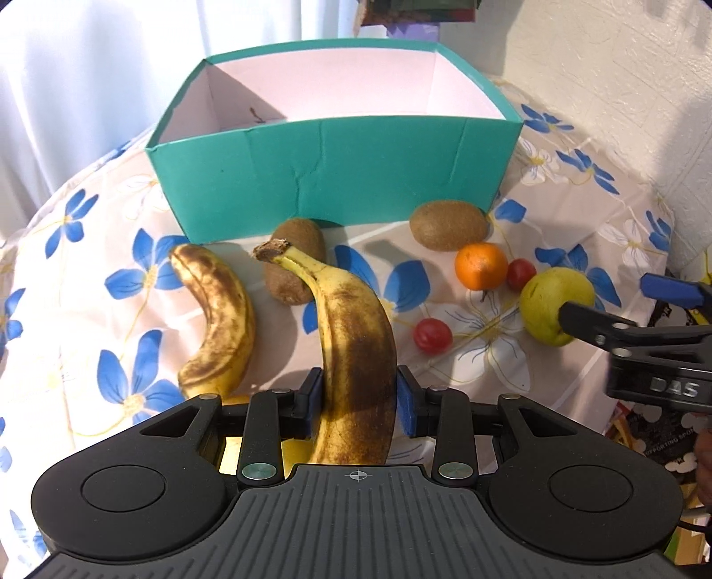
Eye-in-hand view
Give the depth of the flowered desk at pixel x=88, y=266 relative to the camera. Give it in centimeters.
=> 26.3
Estimate how far point x=206, y=541 lies from the brown-spotted banana at pixel x=352, y=330 in the physical scene. Give it in centimeters.
=> 10.5
What distance separates point x=374, y=344 from the camera in centimeters?
=> 13.7
The flowered desk at pixel x=88, y=266 from the teal box at pixel x=333, y=178, distance in centimeters?
=> 26.8
What's the depth to the brown-spotted banana at pixel x=352, y=330 in centimeters?
=> 13.8
